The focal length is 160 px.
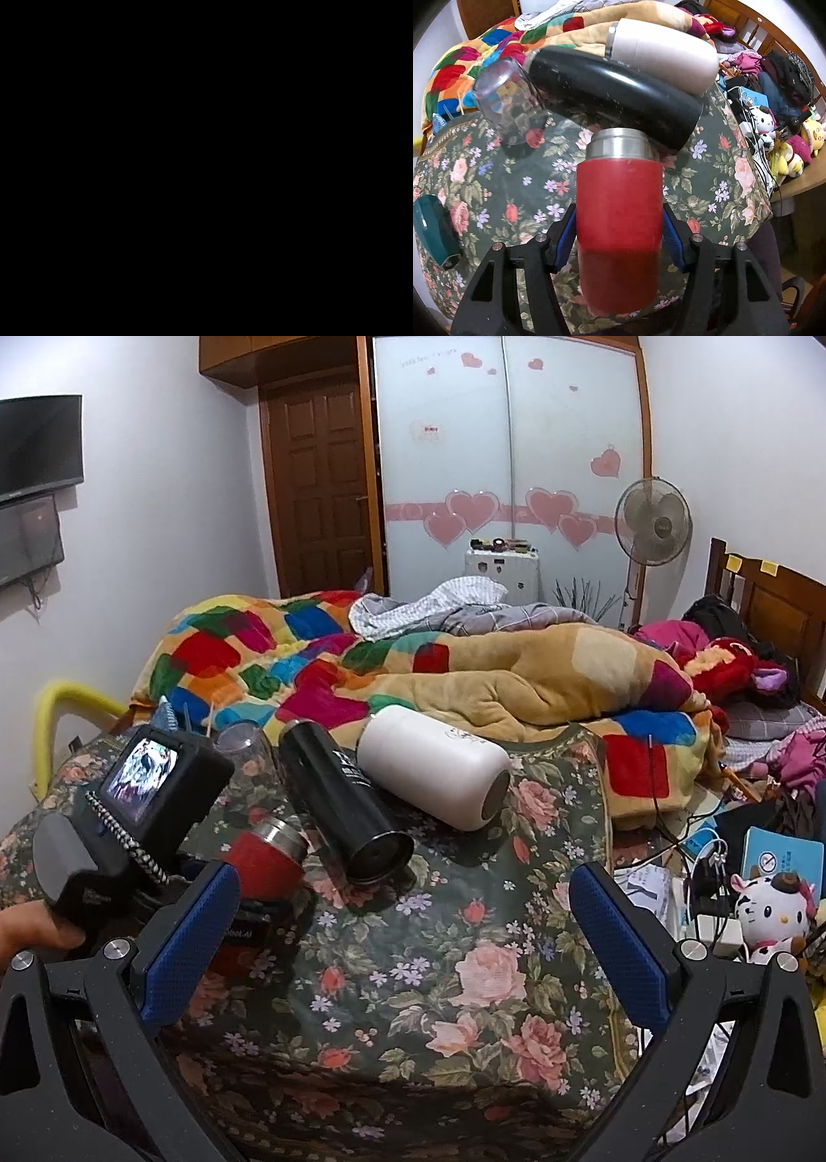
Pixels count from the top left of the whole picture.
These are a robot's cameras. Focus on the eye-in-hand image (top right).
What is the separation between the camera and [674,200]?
0.509 ft

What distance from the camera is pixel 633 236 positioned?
7.9 centimetres

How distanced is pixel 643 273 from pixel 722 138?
197 millimetres

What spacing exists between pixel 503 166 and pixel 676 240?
0.19m

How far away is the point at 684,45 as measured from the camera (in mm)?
132

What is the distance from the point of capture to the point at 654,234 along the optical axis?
0.09 metres

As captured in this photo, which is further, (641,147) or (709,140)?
(709,140)

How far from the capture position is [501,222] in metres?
0.13

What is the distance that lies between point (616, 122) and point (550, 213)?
0.11m

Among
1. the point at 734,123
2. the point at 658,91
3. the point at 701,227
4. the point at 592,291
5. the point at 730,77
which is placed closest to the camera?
the point at 592,291

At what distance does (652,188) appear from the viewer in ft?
0.28

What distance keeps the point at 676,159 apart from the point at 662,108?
69 millimetres

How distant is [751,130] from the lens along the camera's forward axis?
14.56 inches

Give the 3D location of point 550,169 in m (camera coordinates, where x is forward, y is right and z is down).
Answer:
(0.154, -0.073, 0.003)

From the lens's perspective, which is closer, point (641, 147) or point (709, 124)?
point (641, 147)

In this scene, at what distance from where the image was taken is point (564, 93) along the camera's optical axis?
0.485 feet

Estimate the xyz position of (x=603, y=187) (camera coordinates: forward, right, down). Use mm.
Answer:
(82, -8, 11)
